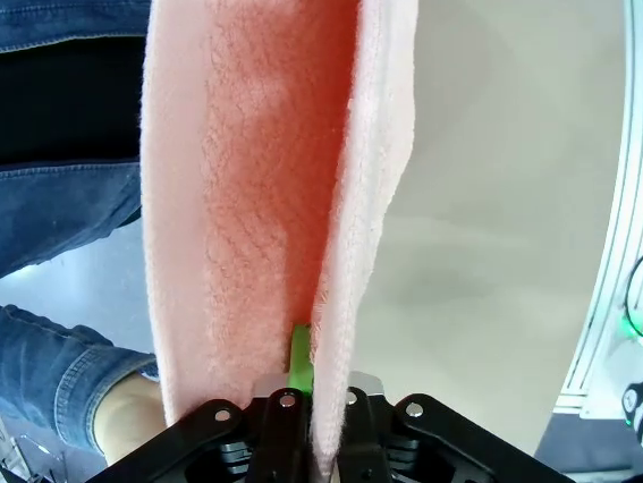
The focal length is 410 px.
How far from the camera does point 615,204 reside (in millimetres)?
558

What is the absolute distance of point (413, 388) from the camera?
57.1 centimetres

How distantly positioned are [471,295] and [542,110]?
0.835ft

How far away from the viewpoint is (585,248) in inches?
18.25

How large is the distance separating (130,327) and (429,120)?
1.792m

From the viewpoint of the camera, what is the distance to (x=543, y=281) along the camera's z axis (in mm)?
488

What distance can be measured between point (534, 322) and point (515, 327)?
28 mm

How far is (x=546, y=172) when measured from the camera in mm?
453

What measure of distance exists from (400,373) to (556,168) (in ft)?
1.158

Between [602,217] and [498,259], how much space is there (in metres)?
0.156

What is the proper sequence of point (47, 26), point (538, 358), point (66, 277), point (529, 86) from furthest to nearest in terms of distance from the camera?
1. point (66, 277)
2. point (538, 358)
3. point (529, 86)
4. point (47, 26)

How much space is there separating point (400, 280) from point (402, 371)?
0.141 meters

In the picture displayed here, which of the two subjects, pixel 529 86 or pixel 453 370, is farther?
pixel 453 370

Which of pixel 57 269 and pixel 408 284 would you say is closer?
pixel 408 284

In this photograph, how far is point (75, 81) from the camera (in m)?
0.359

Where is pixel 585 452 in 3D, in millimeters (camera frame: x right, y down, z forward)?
(1306, 1050, 1548)

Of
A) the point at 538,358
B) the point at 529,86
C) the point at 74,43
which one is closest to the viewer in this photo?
the point at 74,43

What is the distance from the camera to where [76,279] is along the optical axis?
6.022 feet

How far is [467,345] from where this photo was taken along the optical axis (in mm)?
534

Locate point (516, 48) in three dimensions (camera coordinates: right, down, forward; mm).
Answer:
(236, -233, 422)

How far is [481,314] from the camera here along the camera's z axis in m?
0.519

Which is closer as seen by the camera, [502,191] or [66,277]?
[502,191]

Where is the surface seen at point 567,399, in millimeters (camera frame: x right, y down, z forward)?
(478, 309, 661)
